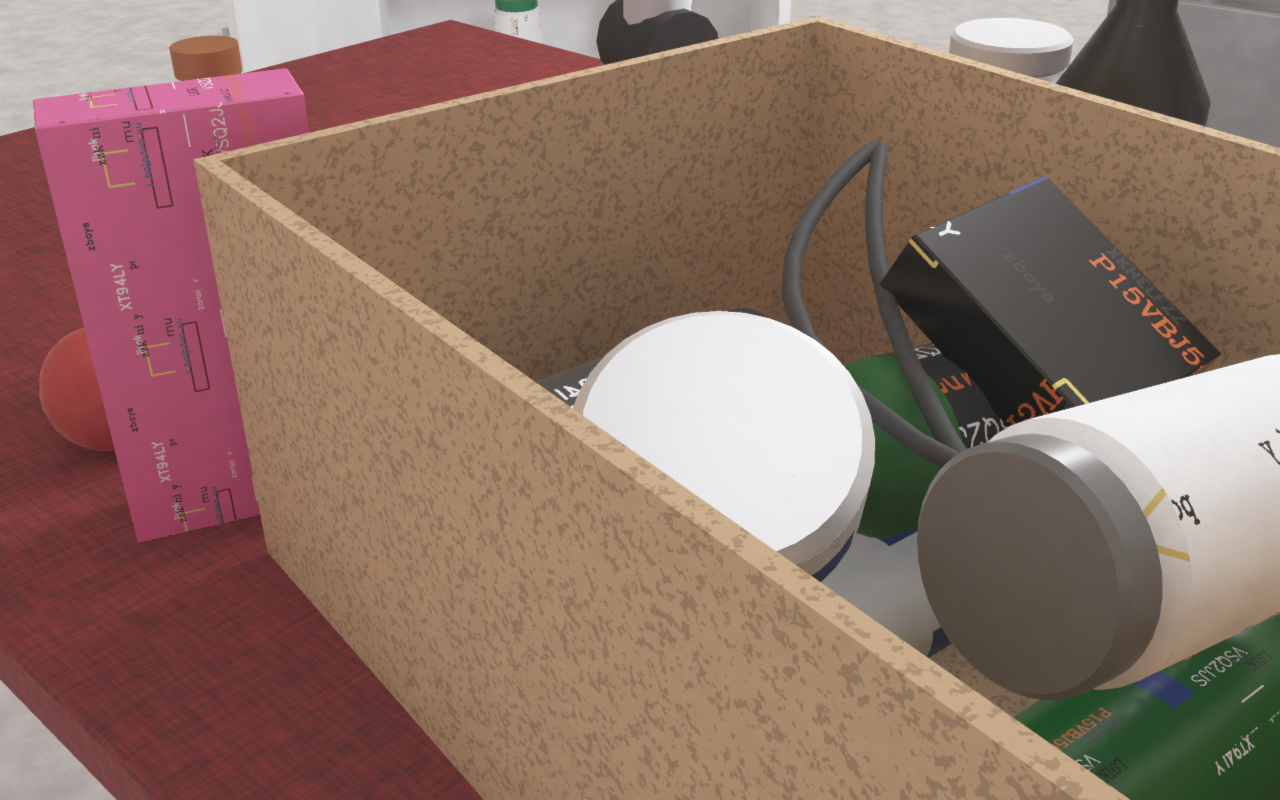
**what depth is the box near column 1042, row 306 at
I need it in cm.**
~43.1 cm

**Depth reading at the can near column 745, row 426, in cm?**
~36.7 cm

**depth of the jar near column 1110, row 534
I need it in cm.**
~28.9 cm

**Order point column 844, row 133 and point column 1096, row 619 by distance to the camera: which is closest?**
Point column 1096, row 619

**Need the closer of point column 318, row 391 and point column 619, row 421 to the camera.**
Point column 619, row 421

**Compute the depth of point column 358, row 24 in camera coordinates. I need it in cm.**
~187.8 cm

